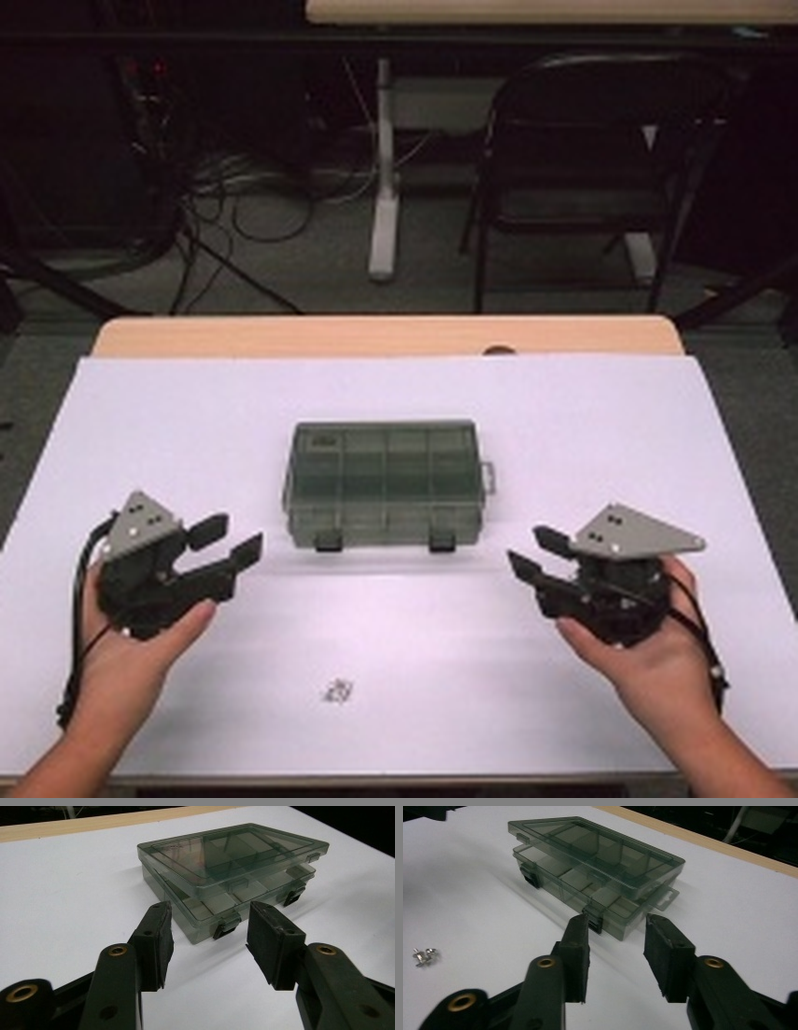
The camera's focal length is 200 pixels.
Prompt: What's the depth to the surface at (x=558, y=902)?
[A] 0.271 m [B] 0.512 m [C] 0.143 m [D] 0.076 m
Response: [A] 0.271 m

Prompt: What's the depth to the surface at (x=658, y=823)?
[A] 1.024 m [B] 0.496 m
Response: [B] 0.496 m

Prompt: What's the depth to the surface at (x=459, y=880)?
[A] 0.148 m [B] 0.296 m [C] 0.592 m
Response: [B] 0.296 m

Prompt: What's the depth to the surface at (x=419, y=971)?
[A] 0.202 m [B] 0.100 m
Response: [A] 0.202 m

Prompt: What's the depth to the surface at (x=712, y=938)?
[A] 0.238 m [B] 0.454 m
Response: [A] 0.238 m

